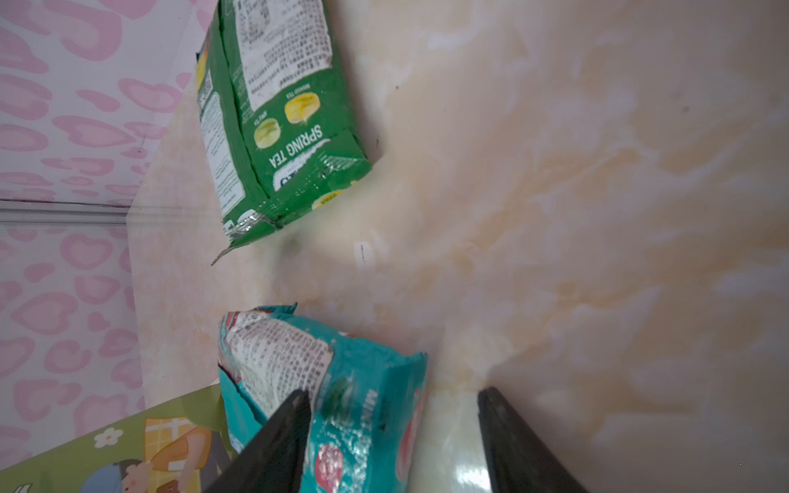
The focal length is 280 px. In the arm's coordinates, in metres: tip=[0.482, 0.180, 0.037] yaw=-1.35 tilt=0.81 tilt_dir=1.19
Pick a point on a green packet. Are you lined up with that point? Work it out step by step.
Green packet: pixel (283, 149)
Going straight down, the gripper lands at: (389, 404)
Offset right in the image: about -0.064 m
Offset up in the image: about 0.093 m
Image right, in the arm's axes = (cos(yaw), sin(yaw)) = (cos(-1.35), sin(-1.35)) = (0.219, -0.976)
Image up, in the arm's axes = (-sin(yaw), cos(yaw)) = (0.976, 0.219)
Move = offset right * image right + offset up * image up = -0.064 * (0.219, -0.976) + 0.093 * (0.976, 0.219) = (0.077, 0.083) m
Target = tip + move = (0.482, 0.180) + (0.077, 0.083) = (0.559, 0.263) m
Length of the move = sqrt(0.077^2 + 0.083^2) = 0.113 m
Lined up (within 0.02 m)? 0.113 >= 0.02, so no
